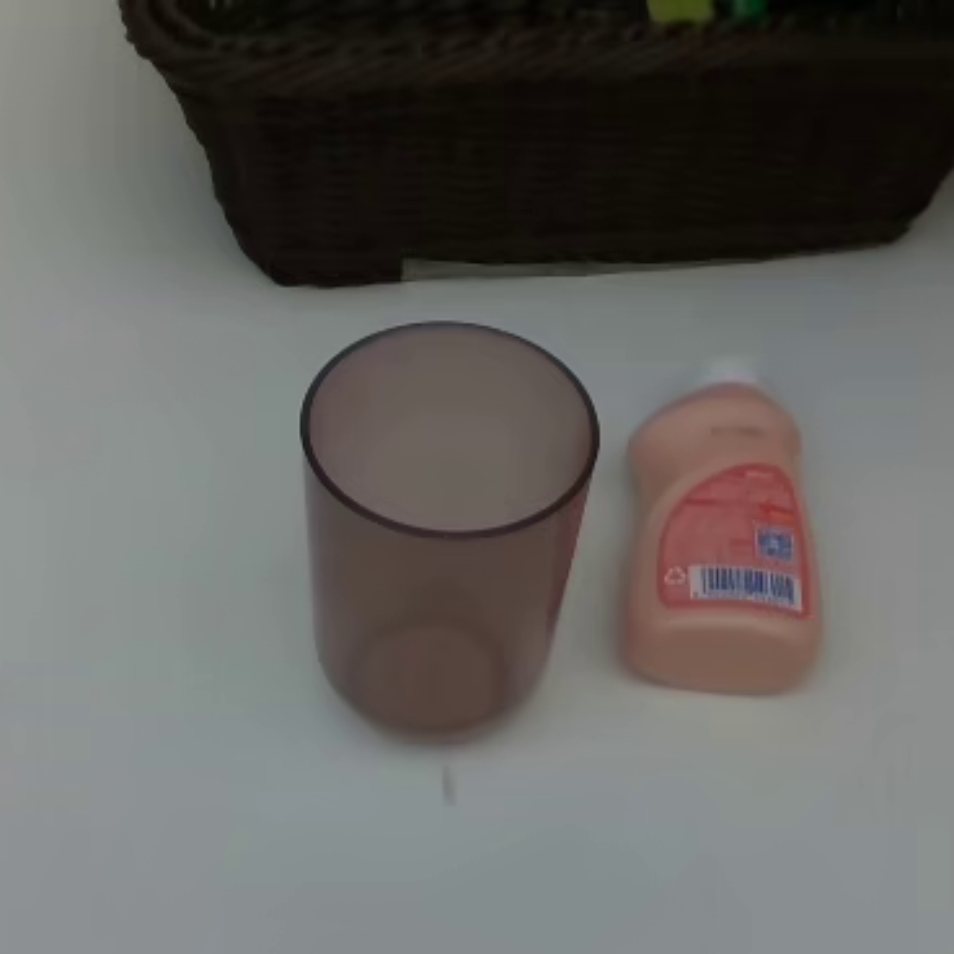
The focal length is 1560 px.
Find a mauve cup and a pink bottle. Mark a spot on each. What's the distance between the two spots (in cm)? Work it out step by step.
Mauve cup: at (448, 433), depth ≈ 37.6 cm
Pink bottle: at (722, 608), depth ≈ 41.5 cm
Difference in the image plane ≈ 8.4 cm
Depth difference = 41.5 − 37.6 = 3.9 cm
Distance = √(difference in the image plane² + depth difference²) = √(8.4² + 3.9²) = 9.3 cm
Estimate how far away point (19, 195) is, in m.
0.545
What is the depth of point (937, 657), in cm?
44.8
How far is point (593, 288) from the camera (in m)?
0.535
